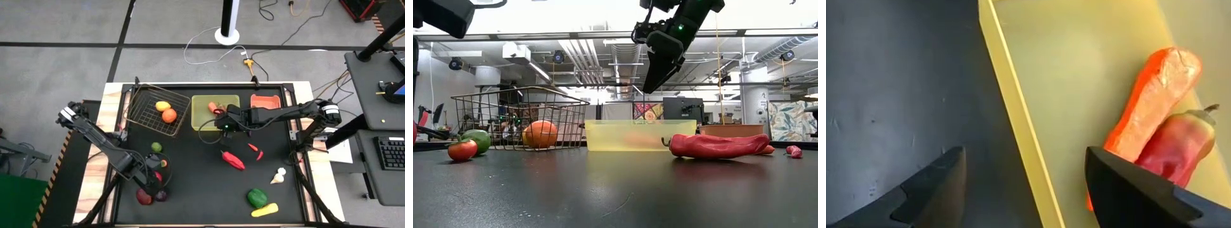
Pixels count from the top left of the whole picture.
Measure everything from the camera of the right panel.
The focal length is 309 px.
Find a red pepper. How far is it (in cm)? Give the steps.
Location: (1176, 146)
Endpoints: (1162, 124), (1205, 154)
Apparent span = sqrt((1205 - 1162)^2 + (154 - 124)^2) = 52 px
Actual span: about 3.7 cm
Distance from the camera = focal length * actual span / apparent span = 309 * 3.7 / 52 = 22.0 cm
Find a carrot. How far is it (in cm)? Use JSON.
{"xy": [1148, 97], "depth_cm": 22.8}
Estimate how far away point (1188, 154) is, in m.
0.218
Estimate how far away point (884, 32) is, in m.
0.235
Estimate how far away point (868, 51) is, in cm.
23.0
